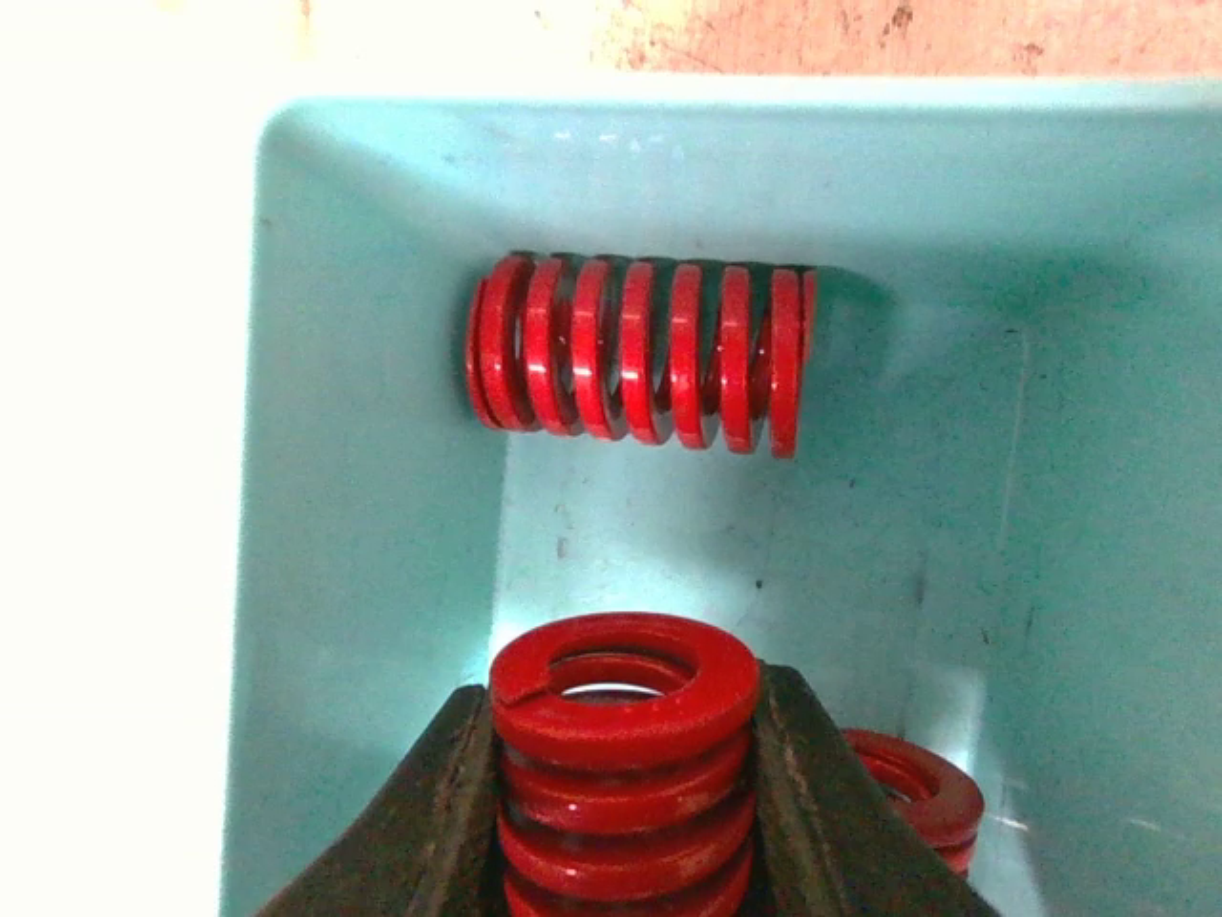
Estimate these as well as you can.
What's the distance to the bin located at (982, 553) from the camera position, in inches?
5.0 in.
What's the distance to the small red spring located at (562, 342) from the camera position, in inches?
4.7 in.
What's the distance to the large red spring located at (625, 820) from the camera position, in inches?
2.8 in.
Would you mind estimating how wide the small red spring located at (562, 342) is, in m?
0.027 m.
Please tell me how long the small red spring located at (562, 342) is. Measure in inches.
2.1 in.
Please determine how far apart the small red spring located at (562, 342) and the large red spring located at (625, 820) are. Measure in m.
0.072 m.
